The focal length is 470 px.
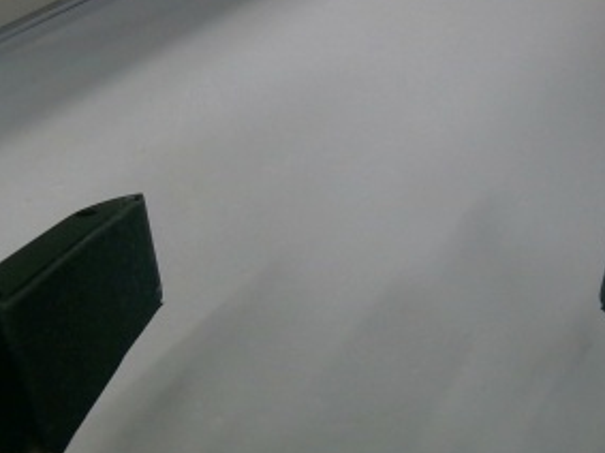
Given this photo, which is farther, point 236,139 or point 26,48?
point 26,48

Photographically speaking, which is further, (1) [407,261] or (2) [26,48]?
(2) [26,48]

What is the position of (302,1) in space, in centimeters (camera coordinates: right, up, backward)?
(0.0, 8.8, -18.2)

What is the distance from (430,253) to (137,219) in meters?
0.081

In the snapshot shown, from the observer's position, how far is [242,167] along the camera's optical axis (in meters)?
0.147

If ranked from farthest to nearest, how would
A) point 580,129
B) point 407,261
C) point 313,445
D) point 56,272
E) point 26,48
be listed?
1. point 26,48
2. point 580,129
3. point 407,261
4. point 313,445
5. point 56,272

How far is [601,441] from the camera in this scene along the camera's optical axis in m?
0.106

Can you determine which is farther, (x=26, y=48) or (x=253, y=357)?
(x=26, y=48)

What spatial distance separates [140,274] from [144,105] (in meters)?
0.092

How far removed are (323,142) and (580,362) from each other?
0.321ft

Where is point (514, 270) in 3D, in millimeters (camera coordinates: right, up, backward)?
(61, -13, -128)

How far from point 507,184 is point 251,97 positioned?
0.089 m

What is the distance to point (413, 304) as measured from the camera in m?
0.124

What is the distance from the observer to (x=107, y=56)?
16.9 centimetres

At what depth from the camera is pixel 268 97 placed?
15.9cm

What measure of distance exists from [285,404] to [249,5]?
0.146 metres

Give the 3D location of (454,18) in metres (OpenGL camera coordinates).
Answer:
(0.060, 0.082, -0.176)

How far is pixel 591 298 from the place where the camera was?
0.123m

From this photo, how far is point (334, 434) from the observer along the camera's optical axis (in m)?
0.110

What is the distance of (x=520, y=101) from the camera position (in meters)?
0.157

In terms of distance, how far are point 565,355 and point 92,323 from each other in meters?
0.112

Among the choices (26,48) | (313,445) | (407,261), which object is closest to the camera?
(313,445)

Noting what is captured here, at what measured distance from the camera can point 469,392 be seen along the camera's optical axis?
11.3 cm
